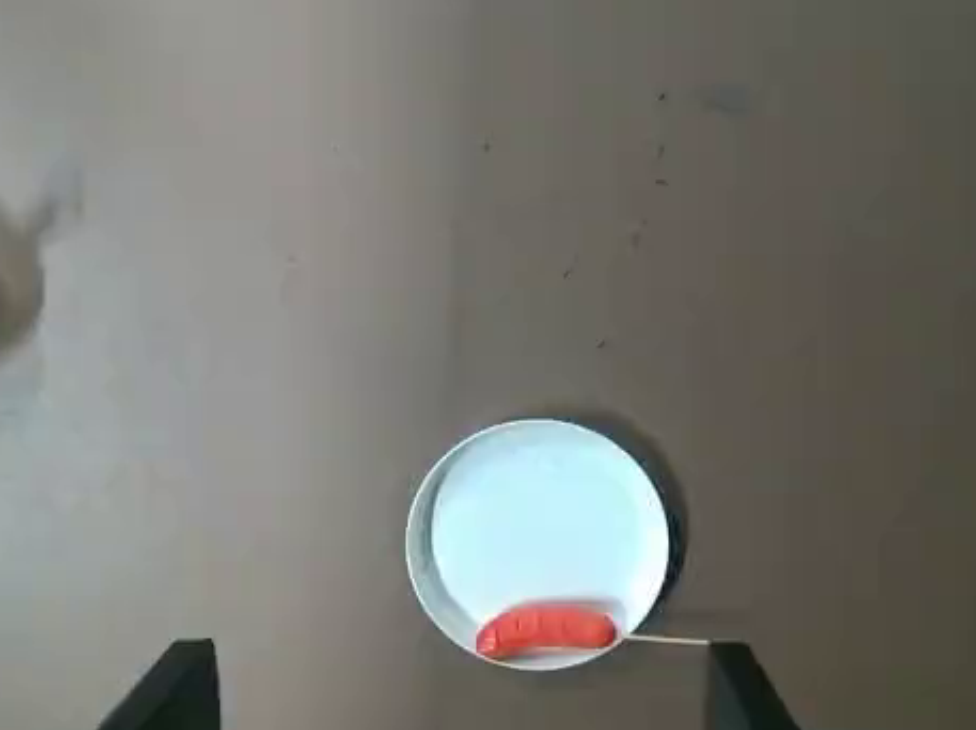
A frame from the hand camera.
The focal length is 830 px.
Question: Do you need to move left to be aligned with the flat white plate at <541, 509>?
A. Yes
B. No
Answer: B

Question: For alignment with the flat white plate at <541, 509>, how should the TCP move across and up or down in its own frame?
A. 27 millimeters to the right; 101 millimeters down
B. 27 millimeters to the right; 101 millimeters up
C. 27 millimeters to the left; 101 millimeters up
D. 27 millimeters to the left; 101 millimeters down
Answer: A

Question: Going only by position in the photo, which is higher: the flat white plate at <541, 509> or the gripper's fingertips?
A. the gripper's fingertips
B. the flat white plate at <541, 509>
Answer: B

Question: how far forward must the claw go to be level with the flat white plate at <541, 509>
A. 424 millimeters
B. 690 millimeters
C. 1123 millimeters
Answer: A

